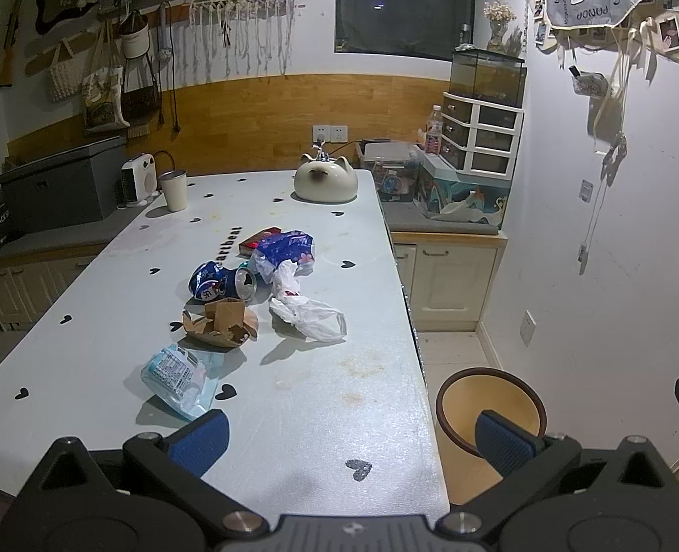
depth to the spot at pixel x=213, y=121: 1.718m
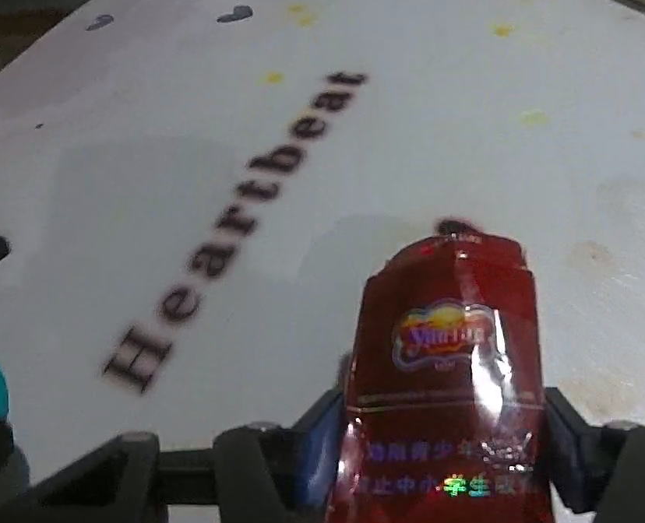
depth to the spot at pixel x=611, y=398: 0.180m
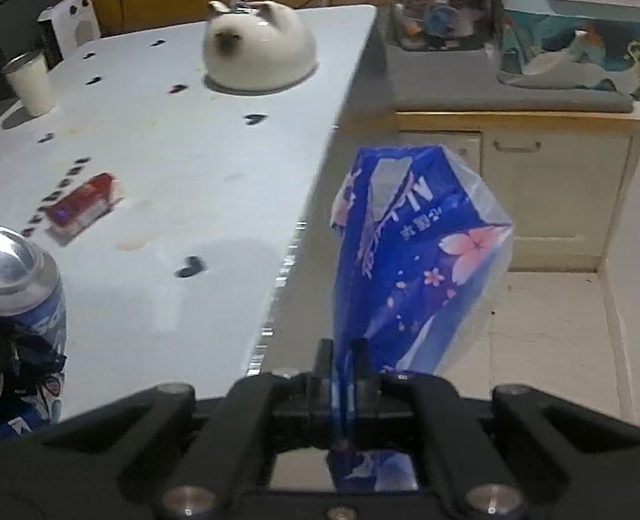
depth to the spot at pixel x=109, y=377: 0.397m
